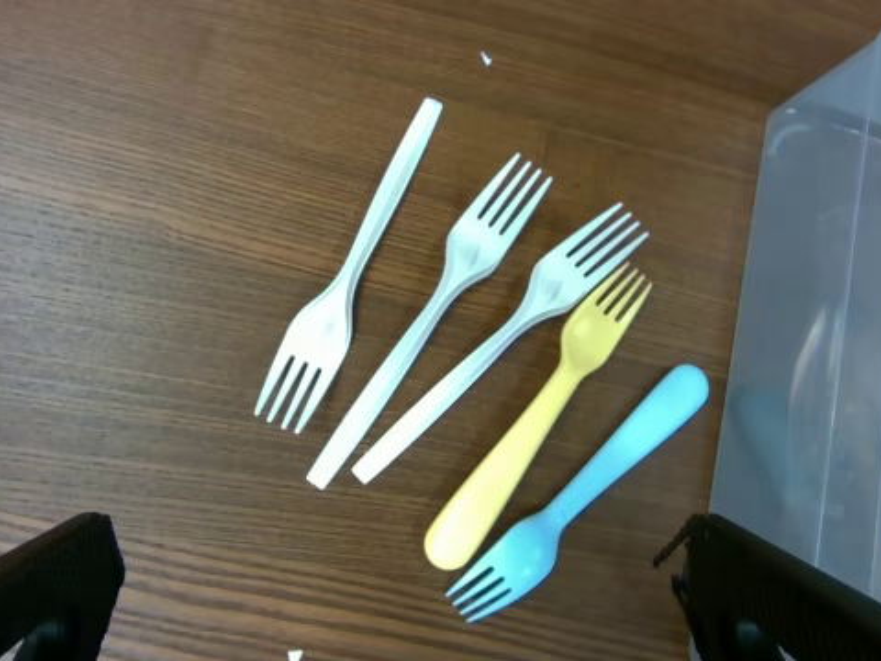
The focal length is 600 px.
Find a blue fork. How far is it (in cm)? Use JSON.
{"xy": [516, 562], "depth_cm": 24.8}
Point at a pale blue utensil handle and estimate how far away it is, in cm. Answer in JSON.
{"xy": [674, 401], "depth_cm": 27.6}
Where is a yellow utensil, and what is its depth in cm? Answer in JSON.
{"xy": [606, 313], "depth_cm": 28.2}
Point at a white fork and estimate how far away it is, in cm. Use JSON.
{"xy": [483, 235], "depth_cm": 27.4}
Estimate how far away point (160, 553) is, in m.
0.236
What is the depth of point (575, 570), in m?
0.264
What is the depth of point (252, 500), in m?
0.244
